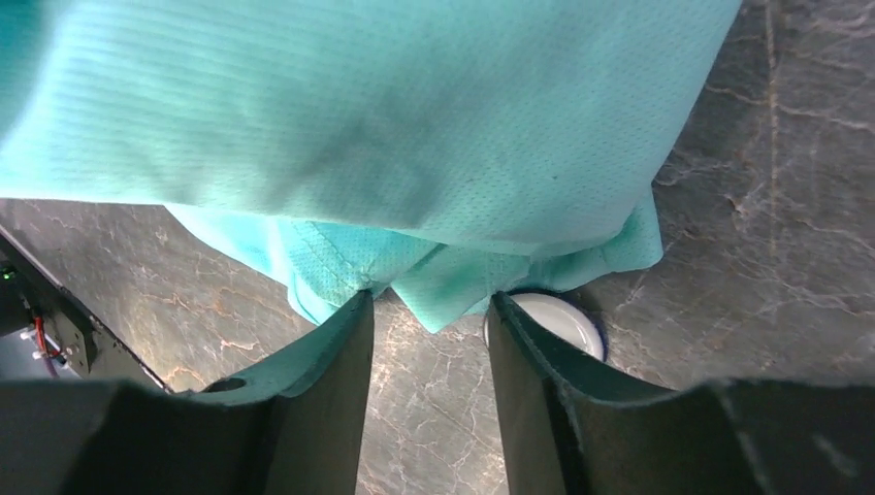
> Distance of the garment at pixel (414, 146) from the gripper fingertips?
It measures 2.9 in.
